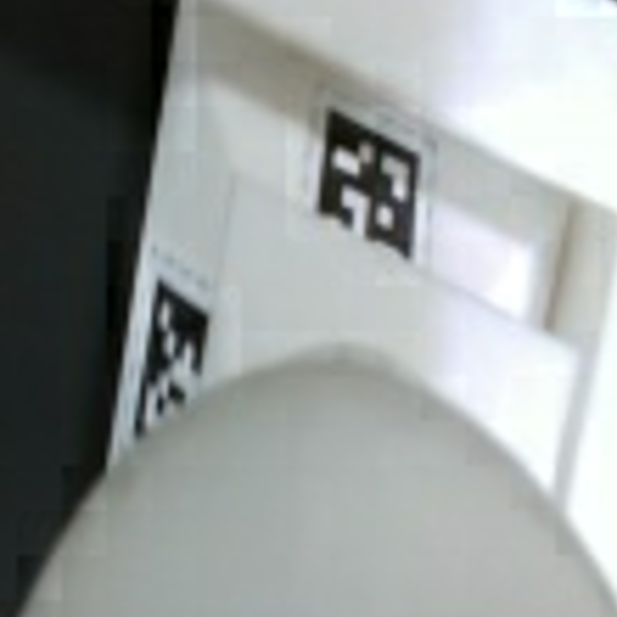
The camera is separated from pixel <30, 266> by 19.2 cm.
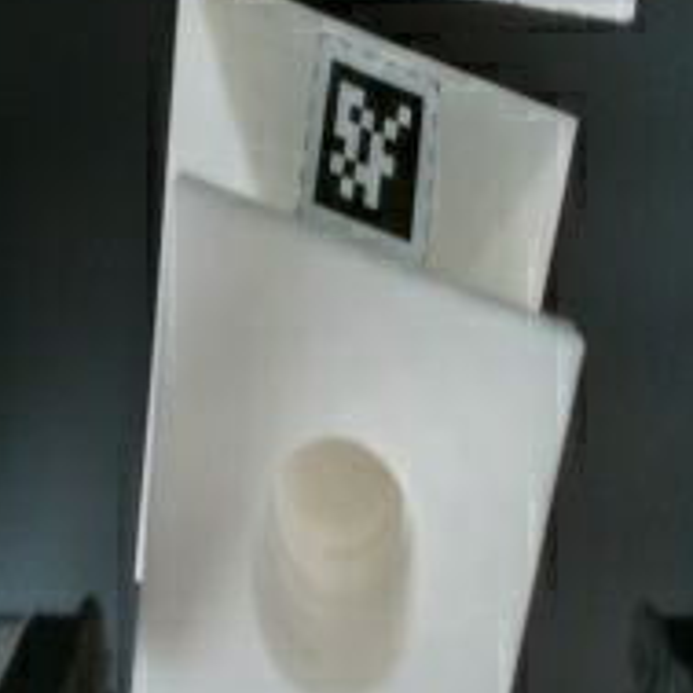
The camera is separated from pixel <214, 38> by 12.0 cm.
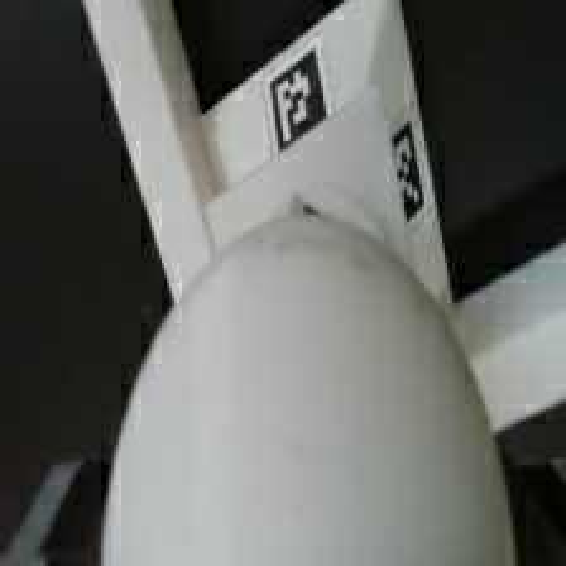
The camera is separated from pixel <451, 180> by 17.2 cm.
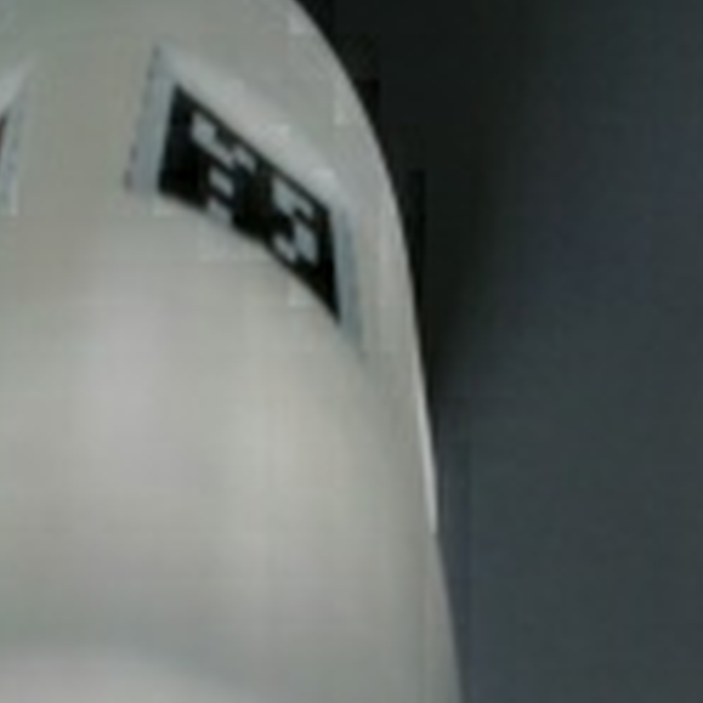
The camera is separated from pixel <365, 201> by 10.2 cm.
